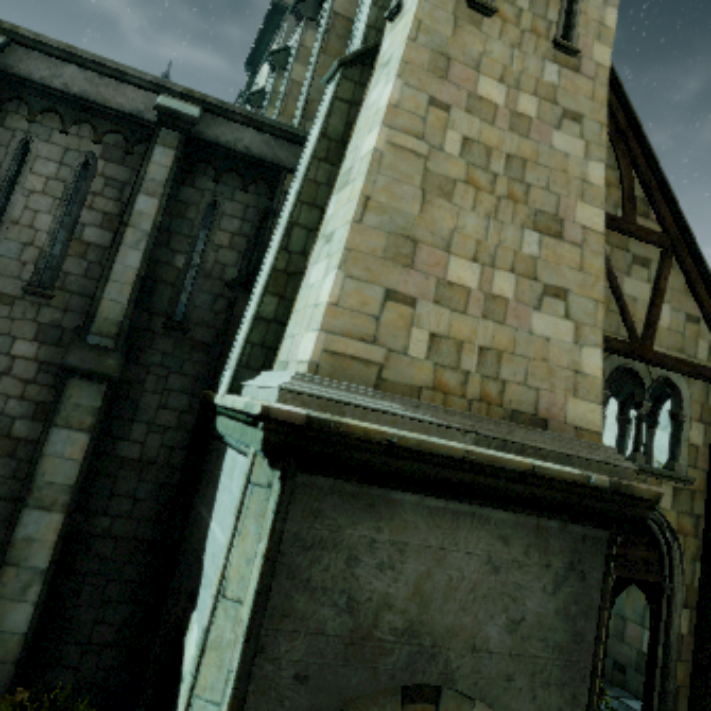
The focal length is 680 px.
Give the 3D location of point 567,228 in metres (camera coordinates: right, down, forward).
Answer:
(3.17, -1.90, 9.68)

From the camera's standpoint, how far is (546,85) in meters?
9.83

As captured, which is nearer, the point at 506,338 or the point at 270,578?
the point at 270,578

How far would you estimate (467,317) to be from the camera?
29.4ft

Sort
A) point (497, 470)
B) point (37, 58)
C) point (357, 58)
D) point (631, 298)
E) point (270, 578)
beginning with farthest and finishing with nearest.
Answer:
point (631, 298), point (37, 58), point (357, 58), point (497, 470), point (270, 578)

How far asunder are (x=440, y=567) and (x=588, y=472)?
7.19ft

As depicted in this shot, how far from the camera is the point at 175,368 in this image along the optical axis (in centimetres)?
1225

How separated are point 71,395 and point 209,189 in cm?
423

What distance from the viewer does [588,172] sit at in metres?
9.93

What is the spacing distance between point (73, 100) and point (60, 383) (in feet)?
15.9

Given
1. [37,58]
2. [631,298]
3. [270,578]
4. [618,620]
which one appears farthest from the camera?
[618,620]

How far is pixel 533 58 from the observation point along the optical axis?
980 cm

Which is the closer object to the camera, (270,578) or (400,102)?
(270,578)

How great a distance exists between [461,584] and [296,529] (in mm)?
2099

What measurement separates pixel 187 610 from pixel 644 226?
10408mm

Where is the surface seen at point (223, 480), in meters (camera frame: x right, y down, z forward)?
(-1.76, 1.62, 9.94)

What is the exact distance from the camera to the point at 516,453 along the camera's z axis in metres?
8.68

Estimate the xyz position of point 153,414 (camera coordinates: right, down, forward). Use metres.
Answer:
(-3.34, 0.89, 12.07)

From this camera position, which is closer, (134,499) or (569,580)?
(569,580)

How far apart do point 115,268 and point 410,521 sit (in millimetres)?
6617

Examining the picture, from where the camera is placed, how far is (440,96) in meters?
9.15

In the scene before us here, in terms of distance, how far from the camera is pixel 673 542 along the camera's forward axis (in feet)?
42.8

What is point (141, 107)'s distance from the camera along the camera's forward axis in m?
11.9
